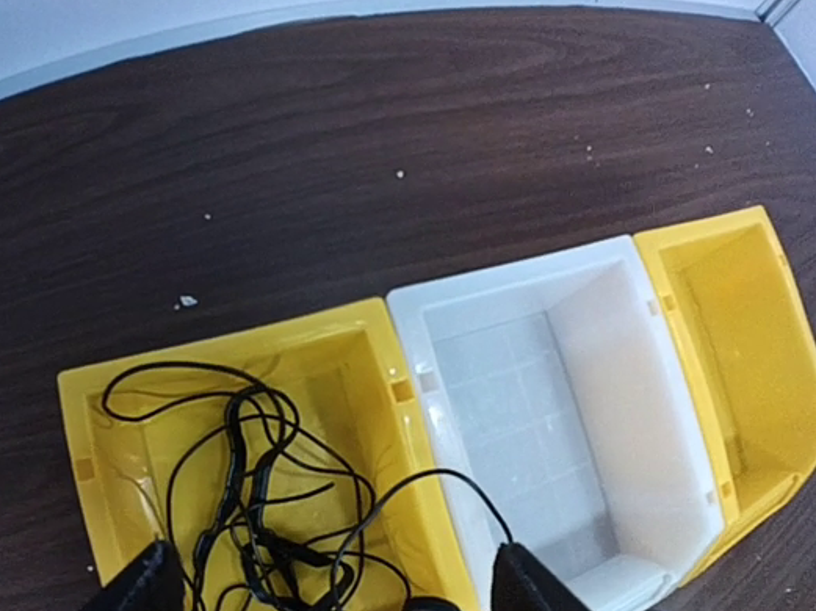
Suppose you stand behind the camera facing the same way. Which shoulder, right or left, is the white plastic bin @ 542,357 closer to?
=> Right.
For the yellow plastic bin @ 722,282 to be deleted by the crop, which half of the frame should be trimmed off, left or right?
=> Right.
